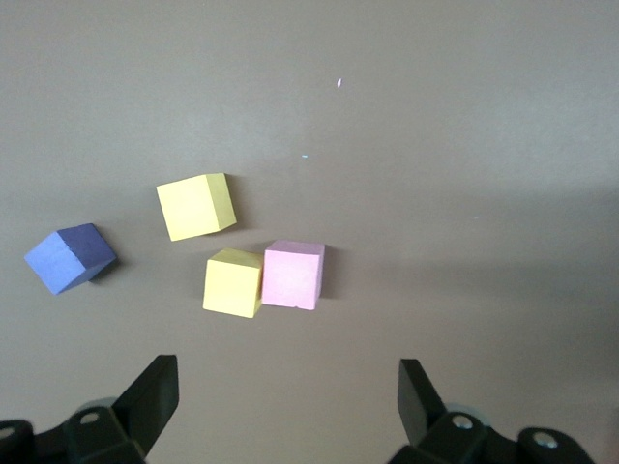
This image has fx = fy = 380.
Using column numbers that increase to the right, is the column of the yellow cube near <196, 203> the bigger number compared with the pink cube near <293, 263>? No.
Would a gripper nudging the yellow cube near <196, 203> straight to the image's closest side edge push it right or left? Left.
